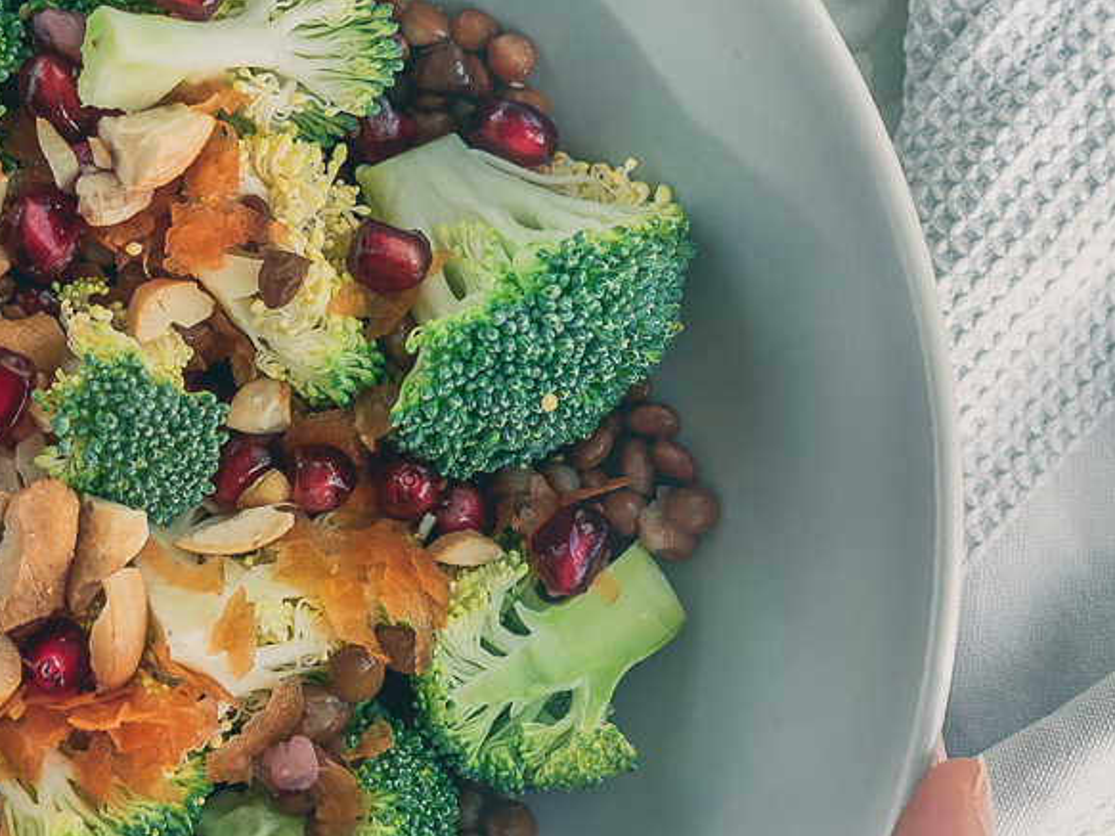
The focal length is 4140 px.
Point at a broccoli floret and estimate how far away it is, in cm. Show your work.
Location: (524, 297)
Opposite edges: (471, 469), (568, 157)
Size in pixels = sqrt((568 - 471)**2 + (469 - 157)**2) = 327 px
Real size ~ 3.6 cm
Distance from the camera = focal length * real size / size in pixels = 4140 * 3.6 / 327 = 45.6 cm
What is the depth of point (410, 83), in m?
0.481
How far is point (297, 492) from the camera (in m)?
0.474
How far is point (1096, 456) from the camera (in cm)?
50.9
